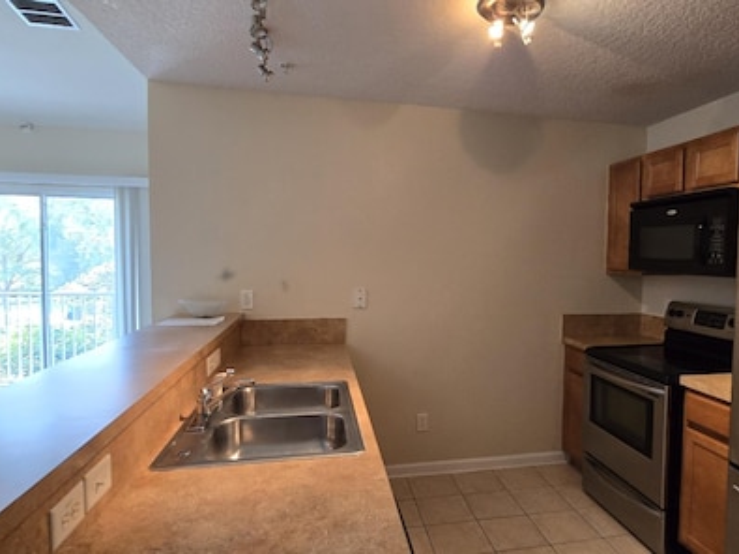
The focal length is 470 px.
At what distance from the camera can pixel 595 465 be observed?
253cm

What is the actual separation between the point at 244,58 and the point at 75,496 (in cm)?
198

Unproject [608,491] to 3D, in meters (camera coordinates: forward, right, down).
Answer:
(2.39, 1.31, 1.16)

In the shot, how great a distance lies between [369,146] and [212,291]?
1.22 metres

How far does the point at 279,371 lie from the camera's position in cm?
222

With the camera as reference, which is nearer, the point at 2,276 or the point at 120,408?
the point at 120,408

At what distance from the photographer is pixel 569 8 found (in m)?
1.63

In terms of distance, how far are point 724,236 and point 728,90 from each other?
36.1 inches

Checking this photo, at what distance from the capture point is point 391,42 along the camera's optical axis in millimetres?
2018

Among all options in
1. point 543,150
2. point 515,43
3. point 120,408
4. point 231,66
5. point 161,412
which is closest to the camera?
point 120,408

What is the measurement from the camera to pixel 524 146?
289 cm

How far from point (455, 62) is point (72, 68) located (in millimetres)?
2309

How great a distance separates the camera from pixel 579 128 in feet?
9.58

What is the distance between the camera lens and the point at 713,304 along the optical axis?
92.9 inches

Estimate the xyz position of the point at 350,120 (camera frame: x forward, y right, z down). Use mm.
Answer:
(2795, -89, -917)

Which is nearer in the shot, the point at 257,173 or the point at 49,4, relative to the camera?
the point at 49,4

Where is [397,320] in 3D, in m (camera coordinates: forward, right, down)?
(2.89, 0.19, 0.27)

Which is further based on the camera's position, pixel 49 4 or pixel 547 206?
pixel 547 206

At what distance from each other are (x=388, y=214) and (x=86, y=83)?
2133 millimetres

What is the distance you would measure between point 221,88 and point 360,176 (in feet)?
2.89

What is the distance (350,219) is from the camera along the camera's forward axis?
2.83 meters

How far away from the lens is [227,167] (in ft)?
9.06

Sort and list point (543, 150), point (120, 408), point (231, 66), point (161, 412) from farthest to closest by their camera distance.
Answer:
point (543, 150) > point (231, 66) > point (161, 412) > point (120, 408)
